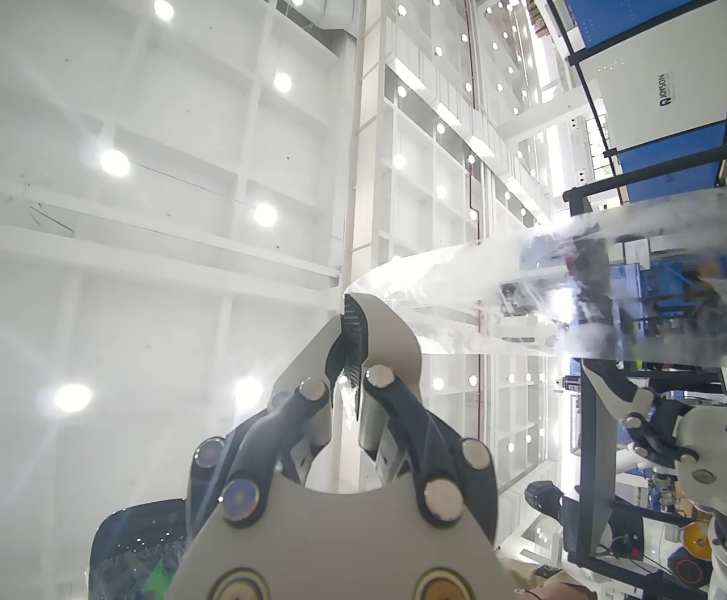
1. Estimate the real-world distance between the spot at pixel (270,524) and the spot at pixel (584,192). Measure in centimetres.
About 72.6 cm, straight-line.
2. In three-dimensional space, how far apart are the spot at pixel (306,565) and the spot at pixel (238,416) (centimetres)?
The distance is about 365.1 cm.
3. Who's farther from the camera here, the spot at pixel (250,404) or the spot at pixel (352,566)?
The spot at pixel (250,404) is the farther one.
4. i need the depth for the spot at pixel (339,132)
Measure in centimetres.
Close to 437.2 cm.
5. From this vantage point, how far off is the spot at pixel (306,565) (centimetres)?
Depth: 6.7 cm.
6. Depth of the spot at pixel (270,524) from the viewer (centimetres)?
Roughly 7.0 cm from the viewpoint.
